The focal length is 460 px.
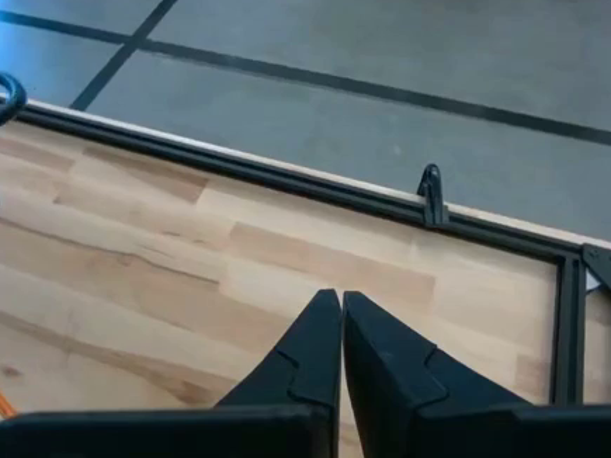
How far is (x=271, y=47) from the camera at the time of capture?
7.137 feet

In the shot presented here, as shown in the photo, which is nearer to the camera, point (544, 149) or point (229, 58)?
point (544, 149)

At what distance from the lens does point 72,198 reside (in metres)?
0.540

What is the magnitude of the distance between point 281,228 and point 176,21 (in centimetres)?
216.0

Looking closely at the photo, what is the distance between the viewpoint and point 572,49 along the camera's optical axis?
2119 millimetres

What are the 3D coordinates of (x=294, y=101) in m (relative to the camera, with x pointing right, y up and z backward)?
(-0.048, 0.544, -1.967)

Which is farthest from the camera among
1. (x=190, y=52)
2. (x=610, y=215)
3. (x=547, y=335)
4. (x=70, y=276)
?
(x=190, y=52)

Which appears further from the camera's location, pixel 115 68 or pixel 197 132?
pixel 115 68

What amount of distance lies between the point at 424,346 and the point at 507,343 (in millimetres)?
408

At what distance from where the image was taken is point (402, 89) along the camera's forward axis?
2001mm

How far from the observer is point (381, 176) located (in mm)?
1734

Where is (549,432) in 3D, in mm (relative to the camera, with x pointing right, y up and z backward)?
(19, -16, -36)

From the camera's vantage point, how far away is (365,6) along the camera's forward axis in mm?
2336

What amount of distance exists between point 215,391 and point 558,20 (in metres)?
2.538

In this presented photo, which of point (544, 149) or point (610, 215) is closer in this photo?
point (610, 215)

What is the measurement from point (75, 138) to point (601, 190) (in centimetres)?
177.6

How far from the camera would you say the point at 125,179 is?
21.78 inches

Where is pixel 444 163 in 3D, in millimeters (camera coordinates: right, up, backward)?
(536, 252, -1767)

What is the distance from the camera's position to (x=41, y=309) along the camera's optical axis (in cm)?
46.5

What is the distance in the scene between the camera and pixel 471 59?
6.898ft

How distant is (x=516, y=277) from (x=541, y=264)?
3.3cm

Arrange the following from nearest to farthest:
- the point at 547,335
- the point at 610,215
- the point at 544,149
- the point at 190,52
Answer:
the point at 547,335
the point at 610,215
the point at 544,149
the point at 190,52

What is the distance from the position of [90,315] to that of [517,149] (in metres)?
1.752
